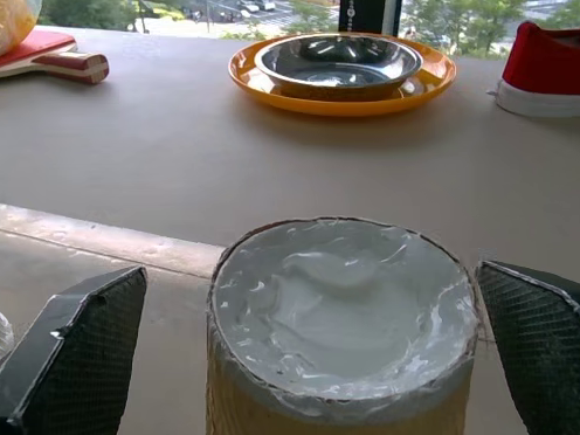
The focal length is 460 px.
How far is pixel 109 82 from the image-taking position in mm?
418

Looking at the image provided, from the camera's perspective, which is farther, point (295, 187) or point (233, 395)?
point (295, 187)

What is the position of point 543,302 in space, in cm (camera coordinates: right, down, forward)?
(4.4, 1.5, 8.0)

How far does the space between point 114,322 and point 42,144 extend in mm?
287

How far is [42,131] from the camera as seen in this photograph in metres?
0.336

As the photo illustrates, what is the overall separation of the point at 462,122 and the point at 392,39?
0.451ft

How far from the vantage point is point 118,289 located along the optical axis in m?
0.085

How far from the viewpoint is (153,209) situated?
0.250 meters

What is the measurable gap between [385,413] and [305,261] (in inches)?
1.33

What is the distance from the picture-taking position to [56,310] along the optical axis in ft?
0.230

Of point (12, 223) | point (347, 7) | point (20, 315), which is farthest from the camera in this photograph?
point (347, 7)

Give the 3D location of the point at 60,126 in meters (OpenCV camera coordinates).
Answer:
(-0.177, -0.070, 0.344)

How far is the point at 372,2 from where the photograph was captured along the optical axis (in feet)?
2.119

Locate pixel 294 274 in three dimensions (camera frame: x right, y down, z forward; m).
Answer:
(0.001, 0.011, 0.091)

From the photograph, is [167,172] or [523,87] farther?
[523,87]

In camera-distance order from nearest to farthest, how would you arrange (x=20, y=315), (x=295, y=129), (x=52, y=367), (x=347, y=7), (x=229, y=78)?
(x=52, y=367) → (x=20, y=315) → (x=295, y=129) → (x=229, y=78) → (x=347, y=7)

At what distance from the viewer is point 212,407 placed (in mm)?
88

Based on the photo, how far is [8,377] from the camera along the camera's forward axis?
58 millimetres

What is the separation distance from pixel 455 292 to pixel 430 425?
23 millimetres

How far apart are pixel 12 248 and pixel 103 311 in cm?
18.3

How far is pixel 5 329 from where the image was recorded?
0.176 metres

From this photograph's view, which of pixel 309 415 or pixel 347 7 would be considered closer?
pixel 309 415

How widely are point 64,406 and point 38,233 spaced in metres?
0.200
